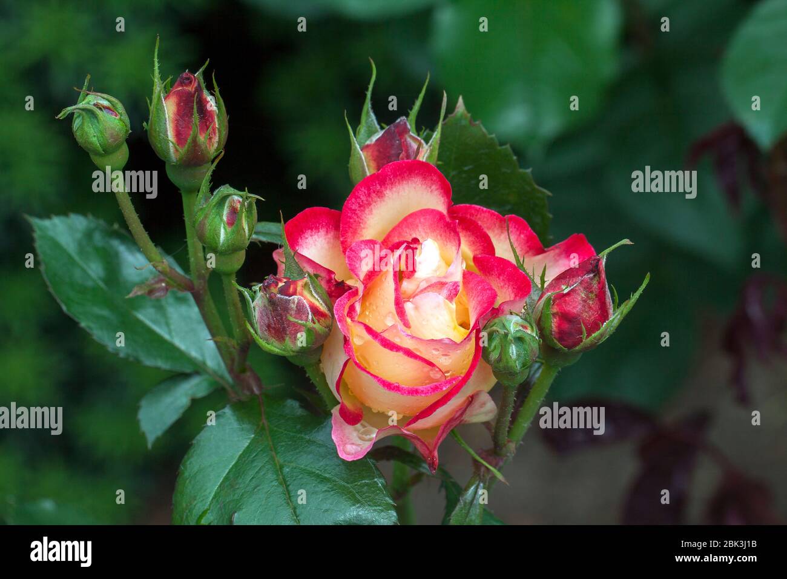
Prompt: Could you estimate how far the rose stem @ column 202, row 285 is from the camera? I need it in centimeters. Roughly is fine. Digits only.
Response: 30

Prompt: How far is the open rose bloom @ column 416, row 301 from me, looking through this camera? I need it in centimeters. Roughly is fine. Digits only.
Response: 27

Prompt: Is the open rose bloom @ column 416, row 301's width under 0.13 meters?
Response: yes

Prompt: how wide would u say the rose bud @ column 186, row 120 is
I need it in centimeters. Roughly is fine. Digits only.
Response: 2

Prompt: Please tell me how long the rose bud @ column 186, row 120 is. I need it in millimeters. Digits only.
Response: 34

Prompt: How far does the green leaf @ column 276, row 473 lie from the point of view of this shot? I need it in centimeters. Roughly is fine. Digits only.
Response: 29

